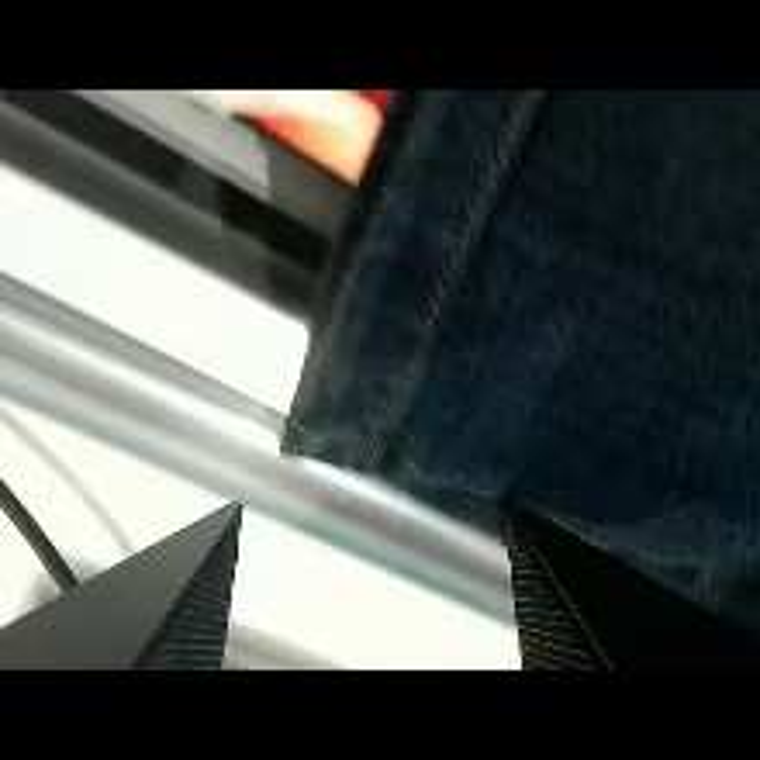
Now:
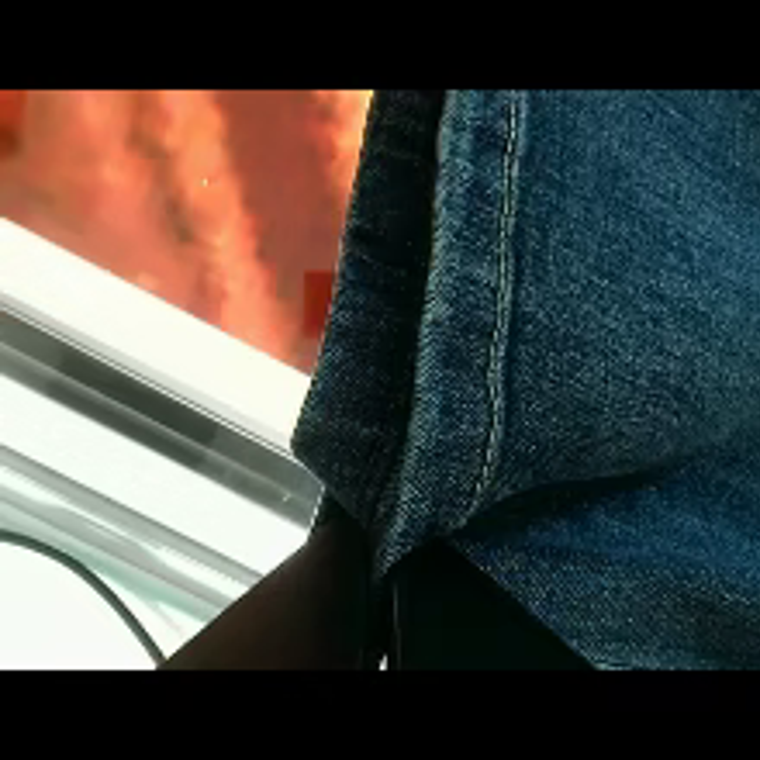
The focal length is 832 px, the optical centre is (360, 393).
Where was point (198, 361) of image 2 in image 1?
out of view
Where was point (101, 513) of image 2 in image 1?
out of view
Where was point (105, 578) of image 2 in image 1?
out of view
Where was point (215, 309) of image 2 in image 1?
out of view
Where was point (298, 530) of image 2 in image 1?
[189, 294]
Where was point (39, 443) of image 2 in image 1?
out of view
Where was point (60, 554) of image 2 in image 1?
out of view
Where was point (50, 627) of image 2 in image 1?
out of view
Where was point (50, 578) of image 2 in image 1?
out of view
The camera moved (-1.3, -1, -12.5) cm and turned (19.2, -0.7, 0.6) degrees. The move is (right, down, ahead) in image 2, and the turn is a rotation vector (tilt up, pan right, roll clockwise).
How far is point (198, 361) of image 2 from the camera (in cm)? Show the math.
Match in image 1: out of view, so can't triangulate
Depth ≈ 29.7 cm
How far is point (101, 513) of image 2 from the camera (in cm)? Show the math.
Match in image 1: out of view, so can't triangulate
Depth ≈ 31.9 cm
